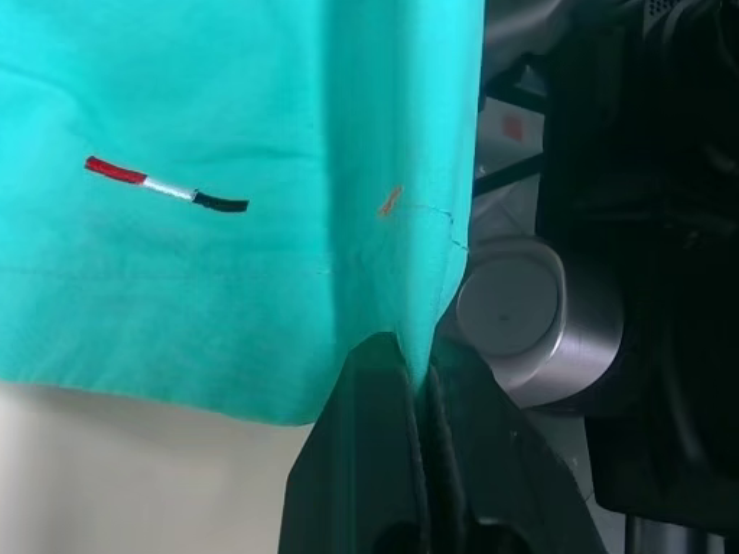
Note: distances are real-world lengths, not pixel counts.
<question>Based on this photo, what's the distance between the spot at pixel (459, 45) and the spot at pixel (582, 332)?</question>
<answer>about 0.242 metres</answer>
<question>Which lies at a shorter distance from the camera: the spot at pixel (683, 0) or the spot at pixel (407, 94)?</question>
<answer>the spot at pixel (407, 94)</answer>
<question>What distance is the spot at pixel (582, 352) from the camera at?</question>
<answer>about 0.304 metres</answer>
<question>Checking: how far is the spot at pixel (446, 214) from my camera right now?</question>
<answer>about 0.085 metres</answer>
